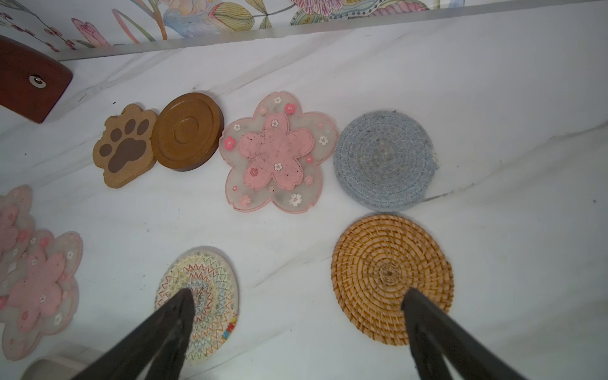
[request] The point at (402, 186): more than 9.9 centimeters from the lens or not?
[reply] yep
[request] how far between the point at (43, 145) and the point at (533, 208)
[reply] 69.0 centimeters
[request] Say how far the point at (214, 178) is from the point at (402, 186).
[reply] 22.5 centimeters
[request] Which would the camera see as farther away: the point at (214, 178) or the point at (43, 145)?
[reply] the point at (43, 145)
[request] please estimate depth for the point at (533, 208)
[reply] 19.3 centimeters
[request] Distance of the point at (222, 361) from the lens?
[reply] 22.0 centimeters
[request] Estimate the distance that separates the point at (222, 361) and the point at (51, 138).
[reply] 46.0 centimeters
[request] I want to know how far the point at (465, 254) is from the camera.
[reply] 19.6 centimeters
